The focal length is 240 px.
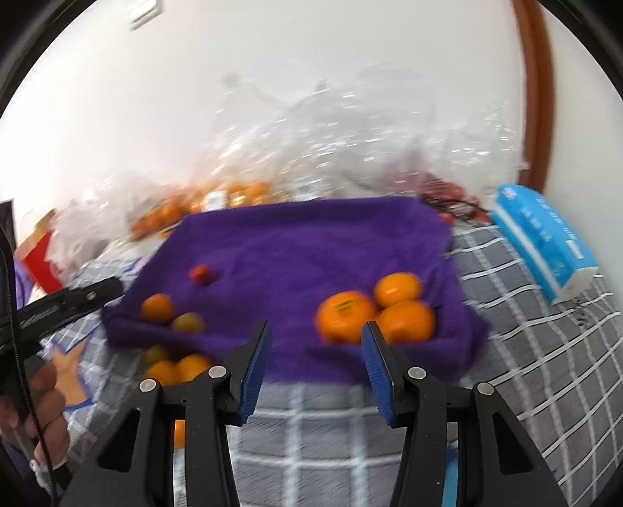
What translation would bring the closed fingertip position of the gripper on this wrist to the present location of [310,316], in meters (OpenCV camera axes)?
(-0.006, 0.007, 0.076)

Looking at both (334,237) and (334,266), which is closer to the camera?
(334,266)

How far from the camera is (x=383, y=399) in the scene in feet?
0.228

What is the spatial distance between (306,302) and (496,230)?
25.6 cm

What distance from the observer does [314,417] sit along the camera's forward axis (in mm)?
142

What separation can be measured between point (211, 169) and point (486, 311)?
44.3 centimetres

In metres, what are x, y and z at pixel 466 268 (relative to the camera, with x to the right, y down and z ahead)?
(0.162, 0.003, 0.223)

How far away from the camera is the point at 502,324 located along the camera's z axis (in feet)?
0.535

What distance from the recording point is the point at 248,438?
0.131 meters

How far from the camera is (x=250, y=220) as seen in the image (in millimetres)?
314

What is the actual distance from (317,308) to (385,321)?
0.229 feet

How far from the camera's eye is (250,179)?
36.8 cm

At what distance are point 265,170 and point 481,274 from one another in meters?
0.340

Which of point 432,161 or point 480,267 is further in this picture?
point 432,161

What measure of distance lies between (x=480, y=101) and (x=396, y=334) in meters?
0.479

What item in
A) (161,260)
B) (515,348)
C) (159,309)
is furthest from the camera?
(161,260)

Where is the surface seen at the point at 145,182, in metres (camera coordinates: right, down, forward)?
(-0.308, -0.150, 0.333)

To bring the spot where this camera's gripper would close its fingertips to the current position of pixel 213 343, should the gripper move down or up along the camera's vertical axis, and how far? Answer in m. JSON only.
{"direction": "down", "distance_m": 0.020}

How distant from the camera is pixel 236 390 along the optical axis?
0.067 metres

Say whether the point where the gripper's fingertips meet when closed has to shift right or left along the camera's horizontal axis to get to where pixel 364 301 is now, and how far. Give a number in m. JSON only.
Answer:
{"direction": "right", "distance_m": 0.033}

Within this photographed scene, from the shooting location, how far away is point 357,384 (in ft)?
0.511

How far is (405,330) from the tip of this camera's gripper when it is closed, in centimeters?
6.2

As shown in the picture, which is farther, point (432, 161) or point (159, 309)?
point (432, 161)

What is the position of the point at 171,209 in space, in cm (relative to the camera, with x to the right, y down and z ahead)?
(-28.0, -11.0, 39.5)

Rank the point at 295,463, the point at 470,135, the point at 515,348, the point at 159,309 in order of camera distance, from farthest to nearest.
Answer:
the point at 470,135 > the point at 159,309 > the point at 515,348 > the point at 295,463

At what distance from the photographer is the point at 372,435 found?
126 millimetres

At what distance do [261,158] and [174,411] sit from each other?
373mm
